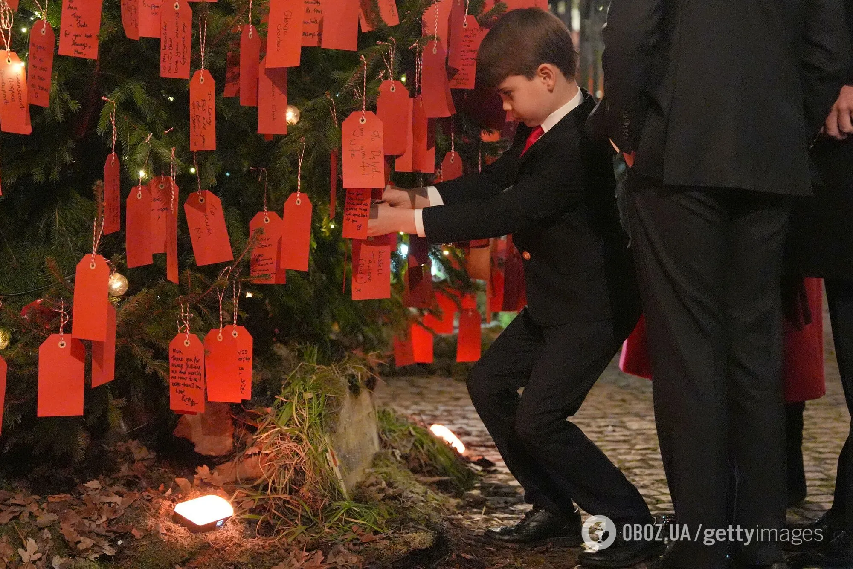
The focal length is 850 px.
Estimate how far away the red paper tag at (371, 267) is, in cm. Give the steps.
Endpoints: (371, 236), (371, 299)
True size ≈ 19.0 cm
Size in the image = 299 - 236 = 63 px
Depth = focal length · true size / size in the image = 850 · 19.0 / 63 = 256.3 cm
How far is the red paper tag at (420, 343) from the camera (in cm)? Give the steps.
Endpoints: (419, 324), (419, 363)
True size ≈ 14.9 cm
Size in the image = 363 - 324 = 39 px
Depth = focal length · true size / size in the image = 850 · 14.9 / 39 = 324.7 cm
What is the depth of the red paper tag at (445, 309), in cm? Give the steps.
Endpoints: (450, 297), (434, 332)
True size ≈ 14.8 cm
Size in the image = √((450 - 434)² + (332 - 297)²) = 38 px
Depth = focal length · true size / size in the image = 850 · 14.8 / 38 = 331.1 cm
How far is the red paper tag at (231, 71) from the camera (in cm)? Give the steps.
Endpoints: (234, 51), (230, 97)
True size ≈ 13.5 cm
Size in the image = √((234 - 230)² + (97 - 51)²) = 46 px
Depth = focal length · true size / size in the image = 850 · 13.5 / 46 = 249.5 cm
